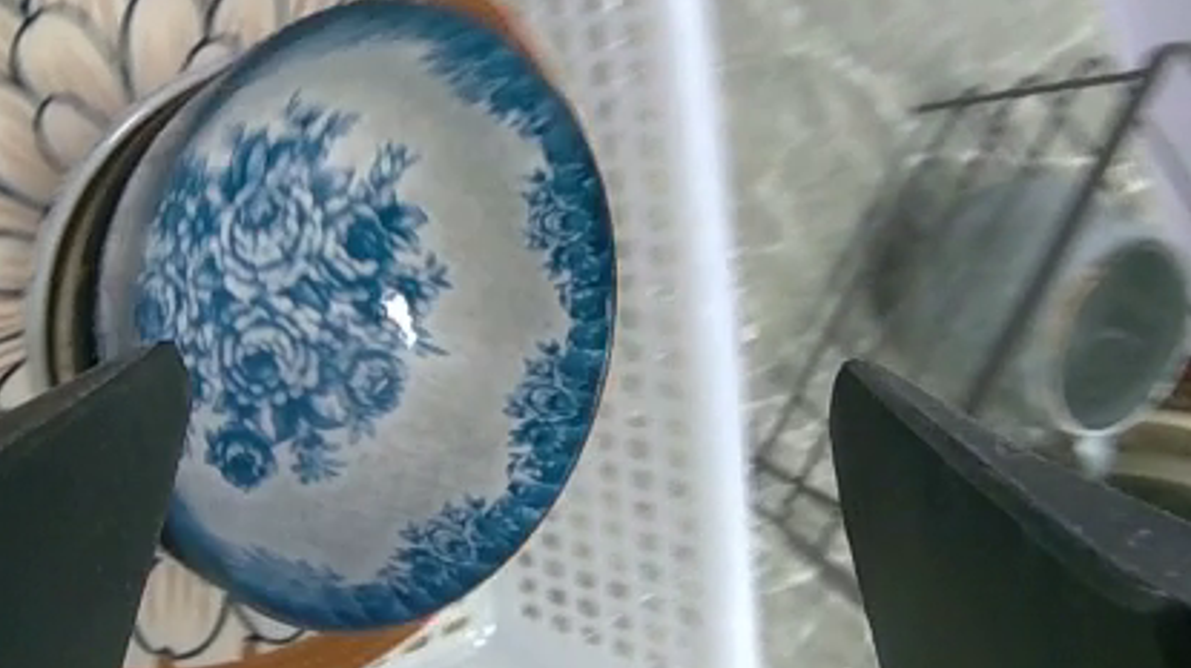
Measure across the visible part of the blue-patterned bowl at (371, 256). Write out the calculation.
True size ≈ 11.5 cm
Edge pixels: (275, 38), (463, 594)
Size in the image = √((463 − 275)² + (594 − 38)²) = 587 px
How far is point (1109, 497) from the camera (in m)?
0.095
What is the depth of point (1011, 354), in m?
0.409
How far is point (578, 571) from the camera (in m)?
0.375
